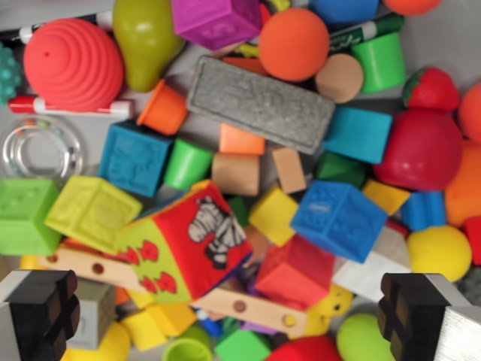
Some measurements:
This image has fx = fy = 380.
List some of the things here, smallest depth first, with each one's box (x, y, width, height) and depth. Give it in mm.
- zebra fabric cube: [116, 181, 136, 123], 294 mm
- orange ball: [259, 8, 71, 73], 305 mm
- purple rubber block: [172, 0, 90, 50], 313 mm
- red ridged ball: [24, 19, 100, 93], 314 mm
- blue rubber block: [290, 180, 97, 83], 327 mm
- gray felt eraser: [187, 56, 148, 98], 327 mm
- red toy apple: [374, 109, 88, 82], 335 mm
- blue rubber block: [323, 107, 69, 57], 355 mm
- blue rubber block: [98, 120, 75, 77], 356 mm
- gray felt eraser: [67, 278, 49, 72], 366 mm
- blue rubber block: [401, 192, 45, 39], 379 mm
- red marker: [8, 96, 126, 24], 379 mm
- clear plastic ring: [1, 115, 82, 68], 394 mm
- wooden plank with holes: [191, 288, 116, 47], 395 mm
- wooden plank with holes: [38, 247, 108, 45], 401 mm

